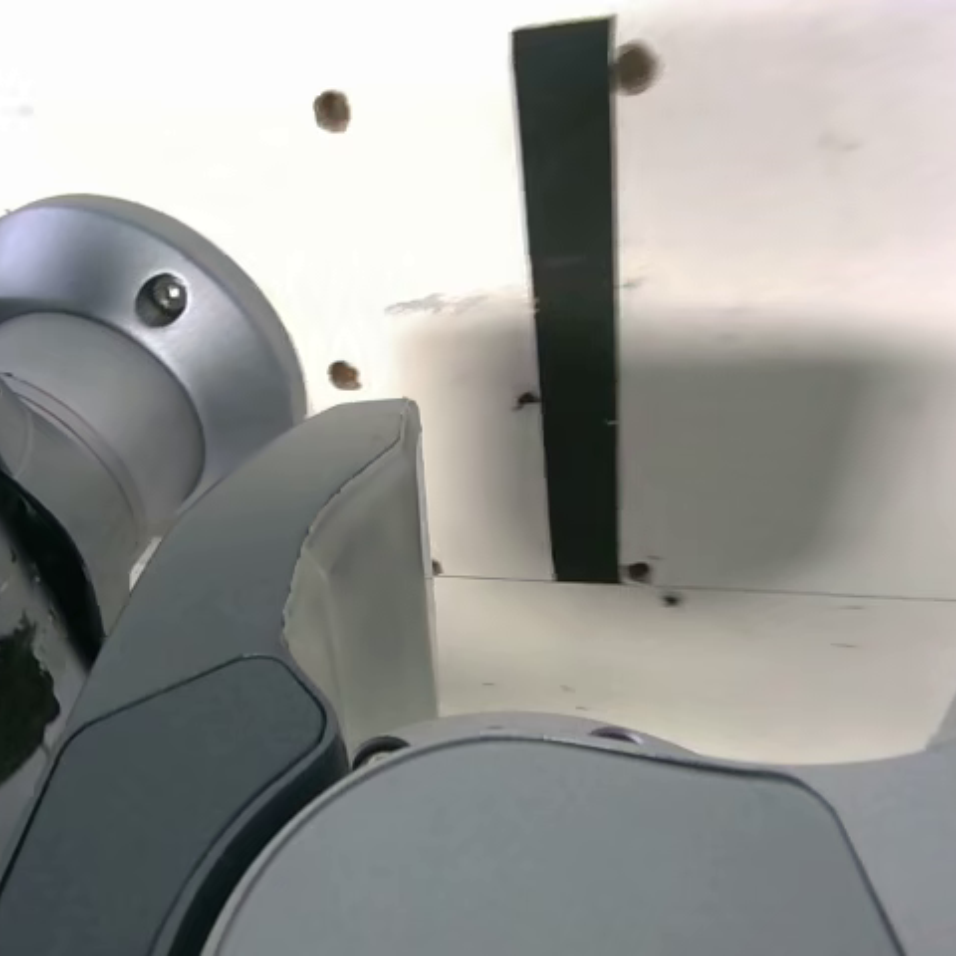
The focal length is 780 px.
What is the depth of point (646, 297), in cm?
18.1
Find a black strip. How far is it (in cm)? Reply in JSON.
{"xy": [560, 60], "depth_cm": 15.6}
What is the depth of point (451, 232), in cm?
18.2
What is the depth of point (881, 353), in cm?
17.6
